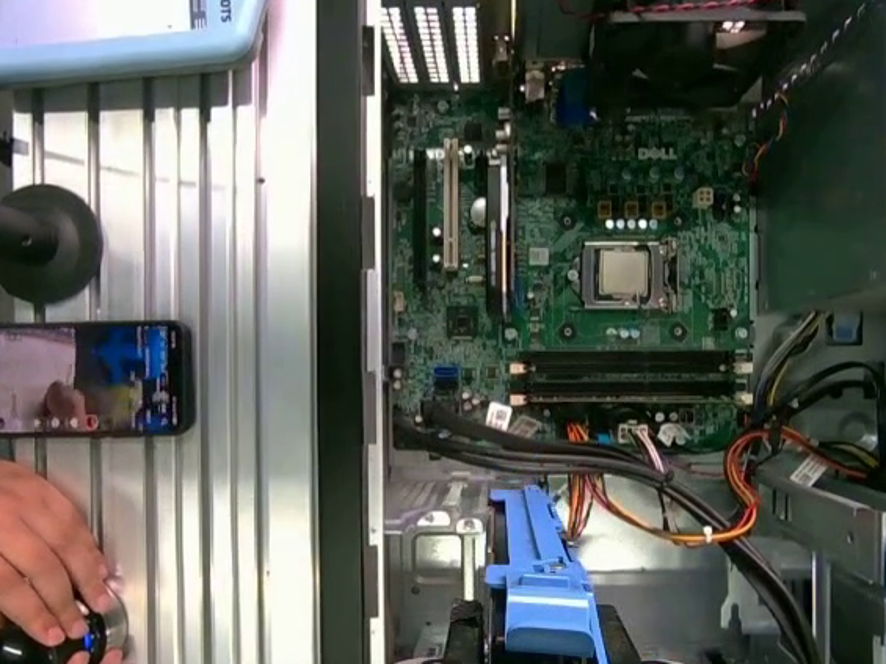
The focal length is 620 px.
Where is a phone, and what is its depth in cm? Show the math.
Location: (90, 377)
Edges: (95, 322), (95, 432)
Size in the image = 432 − 322 = 110 px
Real size ≈ 7.6 cm
Depth = focal length × real size / size in the image = 620 × 7.6 / 110 = 42.8 cm
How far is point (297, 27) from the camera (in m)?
0.435
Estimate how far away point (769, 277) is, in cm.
41.4
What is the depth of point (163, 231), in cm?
43.7
